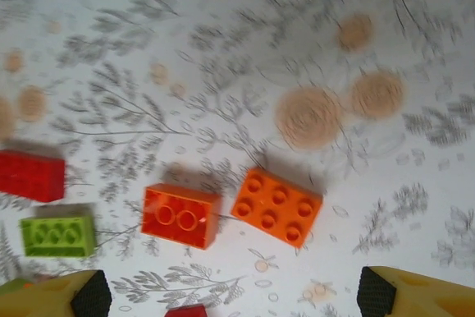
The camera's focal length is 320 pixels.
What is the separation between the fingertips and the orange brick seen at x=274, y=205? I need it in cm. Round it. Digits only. 10
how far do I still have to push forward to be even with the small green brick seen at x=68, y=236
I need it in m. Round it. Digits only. 0.13
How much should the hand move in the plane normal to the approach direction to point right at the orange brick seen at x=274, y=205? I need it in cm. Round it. right 3 and down 3
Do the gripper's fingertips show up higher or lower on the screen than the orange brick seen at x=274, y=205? lower
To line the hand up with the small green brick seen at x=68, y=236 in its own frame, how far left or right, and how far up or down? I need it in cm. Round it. left 13 and down 9
